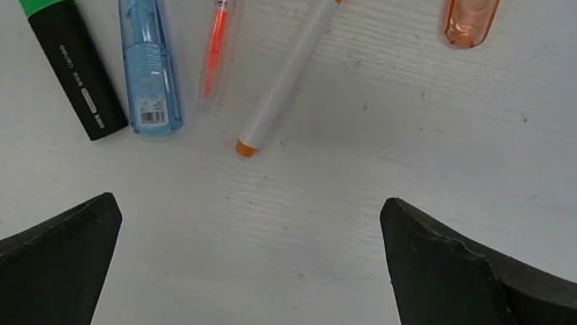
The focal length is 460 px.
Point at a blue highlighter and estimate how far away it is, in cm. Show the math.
Location: (155, 107)
Opposite edges: (123, 56), (169, 51)
Size in the image = sqrt((169 - 123)^2 + (56 - 51)^2) = 46 px
True size ≈ 2.5 cm
Depth = focal length * true size / size in the image = 460 * 2.5 / 46 = 25.0 cm
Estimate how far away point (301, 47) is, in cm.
23.6
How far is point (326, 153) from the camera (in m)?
0.249
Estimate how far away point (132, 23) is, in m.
0.237
